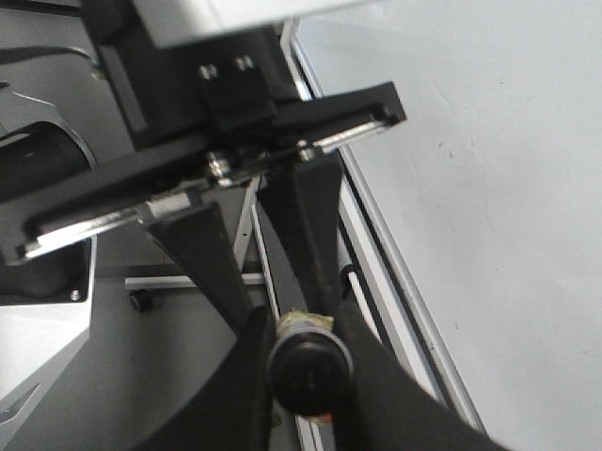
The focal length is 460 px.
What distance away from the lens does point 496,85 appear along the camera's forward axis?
1.127ft

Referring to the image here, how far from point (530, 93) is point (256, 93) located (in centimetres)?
24.0

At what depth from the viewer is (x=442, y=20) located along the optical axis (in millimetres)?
405

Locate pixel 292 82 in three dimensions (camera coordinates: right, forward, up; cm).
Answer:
(-0.5, 17.1, 5.0)

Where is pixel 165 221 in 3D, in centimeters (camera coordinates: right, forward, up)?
(-4.5, 14.9, -0.2)

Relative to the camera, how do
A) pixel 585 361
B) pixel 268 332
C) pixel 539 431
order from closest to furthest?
pixel 268 332, pixel 585 361, pixel 539 431

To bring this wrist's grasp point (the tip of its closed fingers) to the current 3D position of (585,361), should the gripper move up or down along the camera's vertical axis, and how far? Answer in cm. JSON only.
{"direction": "down", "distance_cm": 5.4}

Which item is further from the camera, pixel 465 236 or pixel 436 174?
pixel 436 174

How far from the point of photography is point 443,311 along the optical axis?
400mm

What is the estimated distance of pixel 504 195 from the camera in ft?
1.097

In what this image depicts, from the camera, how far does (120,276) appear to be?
1.256 metres

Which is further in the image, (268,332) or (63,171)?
(63,171)

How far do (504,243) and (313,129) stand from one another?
21.5cm

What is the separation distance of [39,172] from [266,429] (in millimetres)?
320

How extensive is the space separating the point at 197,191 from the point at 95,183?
0.103 ft

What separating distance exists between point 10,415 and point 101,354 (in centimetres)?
81.3

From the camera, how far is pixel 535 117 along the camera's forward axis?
0.310m

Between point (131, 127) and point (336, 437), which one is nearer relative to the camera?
point (336, 437)

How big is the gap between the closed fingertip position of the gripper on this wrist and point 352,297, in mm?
486

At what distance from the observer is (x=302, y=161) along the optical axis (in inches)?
6.65

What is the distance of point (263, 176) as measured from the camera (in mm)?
199

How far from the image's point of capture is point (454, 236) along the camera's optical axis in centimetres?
38.7

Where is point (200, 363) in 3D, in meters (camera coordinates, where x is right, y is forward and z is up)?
(-0.271, 1.206, -0.384)

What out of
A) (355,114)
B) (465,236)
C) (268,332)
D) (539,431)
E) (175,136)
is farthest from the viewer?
(465,236)

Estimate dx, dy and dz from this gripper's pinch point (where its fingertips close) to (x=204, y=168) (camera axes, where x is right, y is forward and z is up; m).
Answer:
(-0.036, 0.044, 0.048)

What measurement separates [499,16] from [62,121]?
0.349m

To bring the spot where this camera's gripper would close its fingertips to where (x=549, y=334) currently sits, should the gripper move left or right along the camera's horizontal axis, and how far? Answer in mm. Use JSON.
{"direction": "right", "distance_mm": 156}
